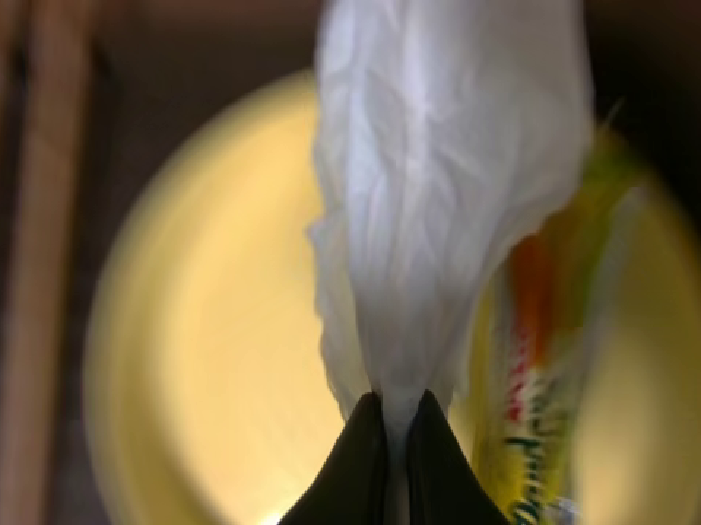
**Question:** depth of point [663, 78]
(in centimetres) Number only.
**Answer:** 15.1

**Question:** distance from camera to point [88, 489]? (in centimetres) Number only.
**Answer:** 16.9

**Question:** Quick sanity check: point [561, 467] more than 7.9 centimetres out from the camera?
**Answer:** yes

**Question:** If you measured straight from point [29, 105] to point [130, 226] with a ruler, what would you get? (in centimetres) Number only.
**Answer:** 6.4

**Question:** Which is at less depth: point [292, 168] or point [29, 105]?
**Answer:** point [292, 168]

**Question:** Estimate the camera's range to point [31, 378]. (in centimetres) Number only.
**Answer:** 17.5

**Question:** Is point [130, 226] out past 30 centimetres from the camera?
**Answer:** no

